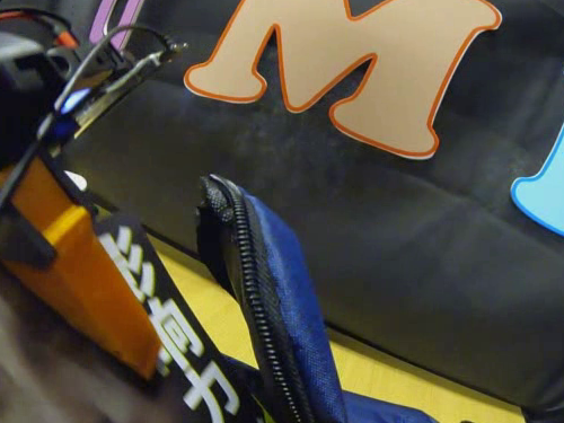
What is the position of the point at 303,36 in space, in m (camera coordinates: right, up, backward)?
(0.017, 0.266, -0.428)

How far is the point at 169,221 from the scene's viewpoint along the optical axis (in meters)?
0.587

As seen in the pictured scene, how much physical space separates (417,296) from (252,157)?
32.4 centimetres

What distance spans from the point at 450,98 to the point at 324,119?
0.543 ft

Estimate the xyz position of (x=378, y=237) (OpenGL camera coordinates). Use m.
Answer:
(0.130, -0.038, -0.472)

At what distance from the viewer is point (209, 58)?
480mm

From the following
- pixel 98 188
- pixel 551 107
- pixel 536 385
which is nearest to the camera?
pixel 551 107

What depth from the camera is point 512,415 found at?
41.9cm

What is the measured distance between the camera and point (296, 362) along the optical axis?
99 millimetres

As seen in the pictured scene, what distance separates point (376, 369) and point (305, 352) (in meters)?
0.453

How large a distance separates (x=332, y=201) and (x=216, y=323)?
0.249 m

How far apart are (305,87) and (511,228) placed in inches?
13.73

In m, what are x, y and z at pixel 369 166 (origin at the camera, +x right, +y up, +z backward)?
(0.110, 0.069, -0.455)

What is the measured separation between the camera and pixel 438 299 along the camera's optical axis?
1.514 ft

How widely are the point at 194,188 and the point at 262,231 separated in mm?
456

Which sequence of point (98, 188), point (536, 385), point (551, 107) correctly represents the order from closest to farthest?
point (551, 107) → point (536, 385) → point (98, 188)

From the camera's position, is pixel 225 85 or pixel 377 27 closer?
pixel 377 27

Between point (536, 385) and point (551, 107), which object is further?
point (536, 385)

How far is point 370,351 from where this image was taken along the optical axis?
51.6cm

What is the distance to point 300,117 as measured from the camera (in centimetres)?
46.7

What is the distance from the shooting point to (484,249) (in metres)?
0.431

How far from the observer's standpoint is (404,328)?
48.7 cm

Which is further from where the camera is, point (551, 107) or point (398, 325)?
point (398, 325)
